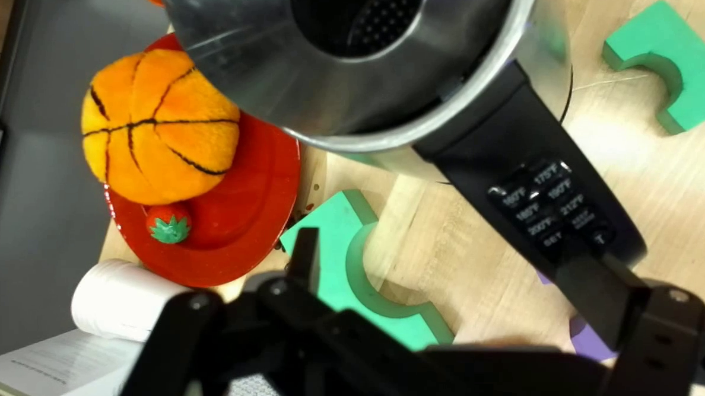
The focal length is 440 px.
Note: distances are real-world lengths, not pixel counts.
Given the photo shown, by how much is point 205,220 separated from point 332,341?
1.312 ft

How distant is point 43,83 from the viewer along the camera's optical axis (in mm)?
2052

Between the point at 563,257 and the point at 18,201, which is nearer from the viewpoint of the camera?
the point at 563,257

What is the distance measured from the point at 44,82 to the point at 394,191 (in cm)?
228.4

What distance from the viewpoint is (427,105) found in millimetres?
142

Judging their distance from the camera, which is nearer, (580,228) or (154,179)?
(580,228)

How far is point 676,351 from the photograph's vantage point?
85 millimetres

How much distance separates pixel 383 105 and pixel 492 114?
0.035 meters

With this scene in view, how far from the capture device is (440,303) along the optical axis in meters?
0.365

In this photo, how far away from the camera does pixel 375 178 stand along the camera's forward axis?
384 millimetres

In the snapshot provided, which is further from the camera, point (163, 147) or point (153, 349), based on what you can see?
point (163, 147)

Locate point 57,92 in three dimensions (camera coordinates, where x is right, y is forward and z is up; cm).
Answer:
(-134.3, 201.0, 48.0)

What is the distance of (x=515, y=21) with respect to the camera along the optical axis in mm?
126

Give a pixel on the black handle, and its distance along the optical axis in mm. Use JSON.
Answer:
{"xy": [497, 125], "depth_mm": 140}

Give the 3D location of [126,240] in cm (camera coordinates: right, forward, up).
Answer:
(-25.1, 48.9, -4.8)

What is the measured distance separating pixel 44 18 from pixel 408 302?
239.1 centimetres

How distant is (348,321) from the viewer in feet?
0.305

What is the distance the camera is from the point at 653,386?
0.075m
